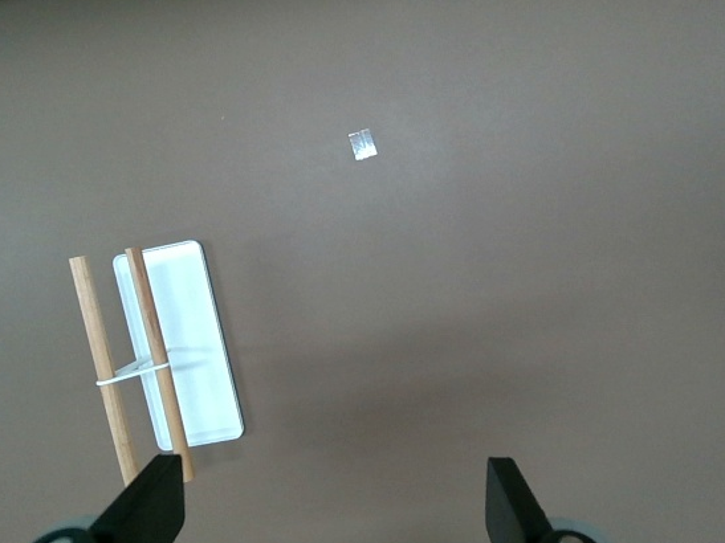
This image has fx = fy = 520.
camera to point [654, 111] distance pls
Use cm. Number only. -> 55.6
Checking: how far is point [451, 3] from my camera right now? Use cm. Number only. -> 55.9
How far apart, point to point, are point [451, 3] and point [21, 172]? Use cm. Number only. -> 53.1
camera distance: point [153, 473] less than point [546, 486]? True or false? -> true
